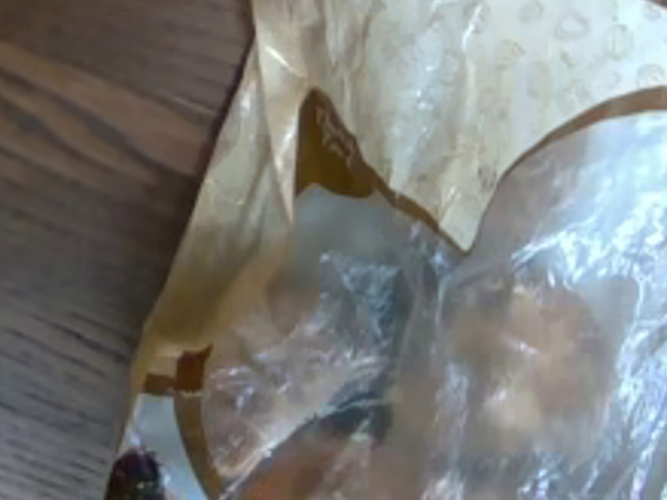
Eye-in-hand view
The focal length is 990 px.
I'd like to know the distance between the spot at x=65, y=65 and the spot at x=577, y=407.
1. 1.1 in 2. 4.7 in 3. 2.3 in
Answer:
2
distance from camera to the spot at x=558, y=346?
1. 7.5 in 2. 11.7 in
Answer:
1
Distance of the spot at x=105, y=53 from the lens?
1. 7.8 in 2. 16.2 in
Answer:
1
